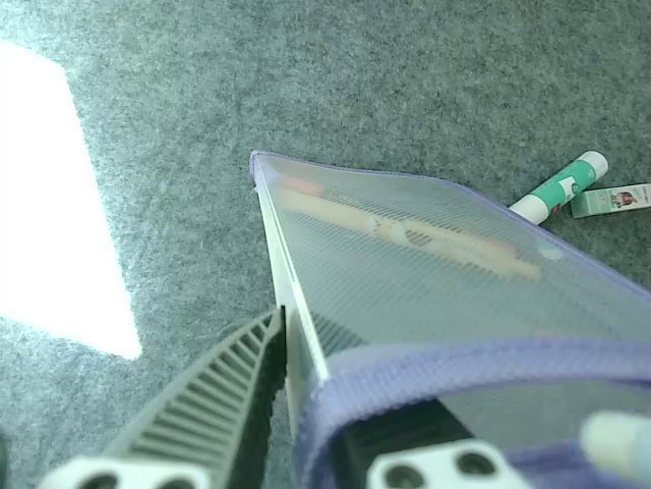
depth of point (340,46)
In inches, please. 12.1
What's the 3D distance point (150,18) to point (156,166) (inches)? 3.7
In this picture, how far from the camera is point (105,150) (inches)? 10.5
